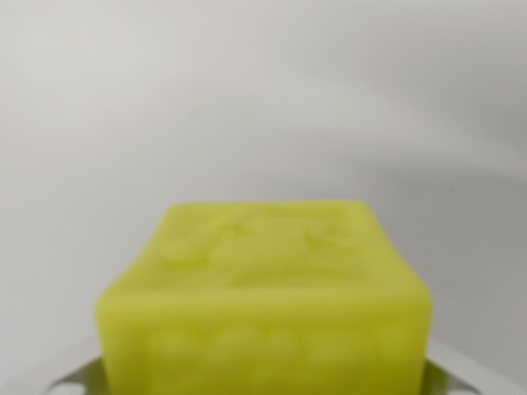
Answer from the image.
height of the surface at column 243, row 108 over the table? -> 0.0 cm
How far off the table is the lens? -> 22.2 cm
